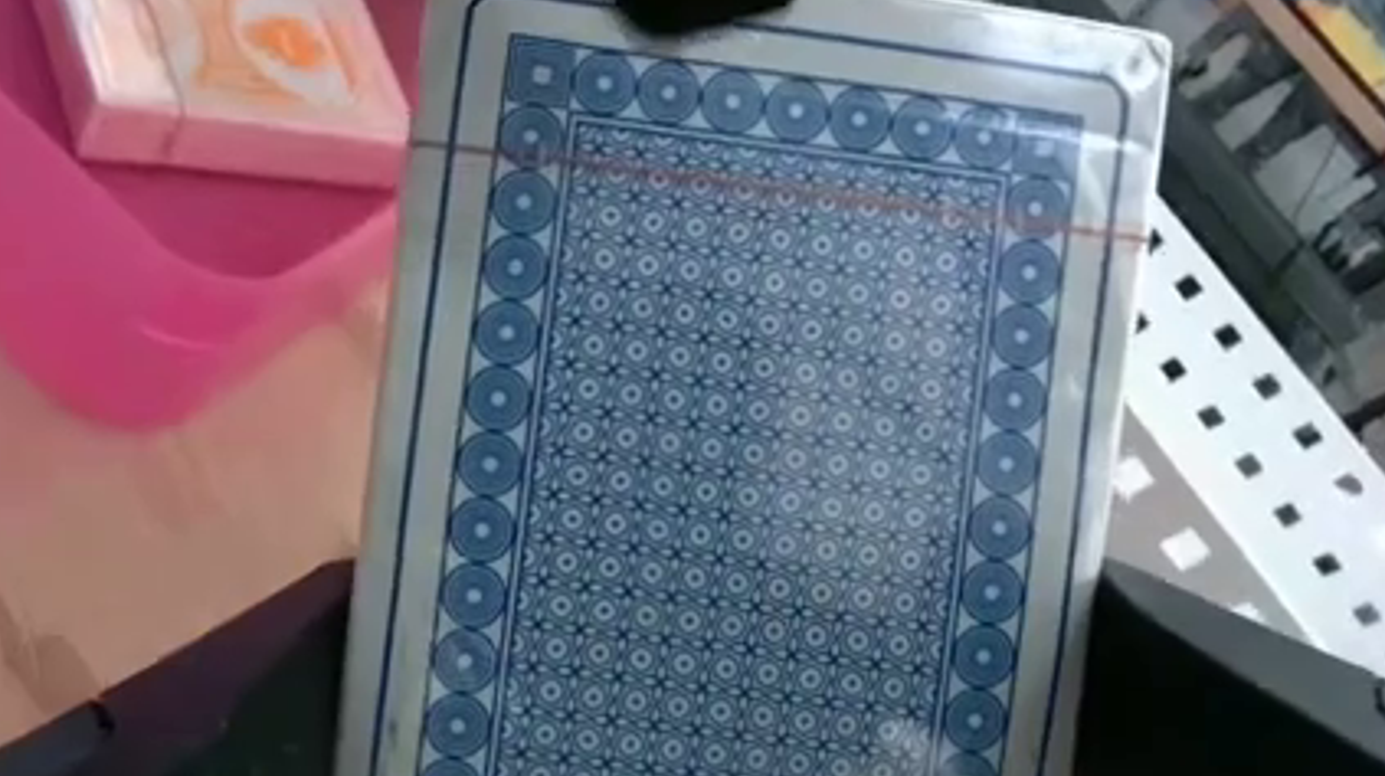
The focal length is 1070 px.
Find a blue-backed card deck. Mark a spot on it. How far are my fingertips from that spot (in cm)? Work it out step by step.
Where the fingertips would meet: pixel (728, 616), depth ≈ 10.9 cm
Blue-backed card deck: pixel (777, 227), depth ≈ 9.0 cm
Ahead = object depth − fingertip depth = 9.0 − 10.9 = -1.9 cm
Right of the fingertips ≈ 0.2 cm
Down from the fingertips ≈ -3.6 cm
Distance = √(ahead² + right² + down²) = √((-1.9)² + 0.2² + (-3.6)²) = 4.1 cm
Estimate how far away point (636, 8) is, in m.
0.072
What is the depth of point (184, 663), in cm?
8.0
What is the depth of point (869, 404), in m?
0.091
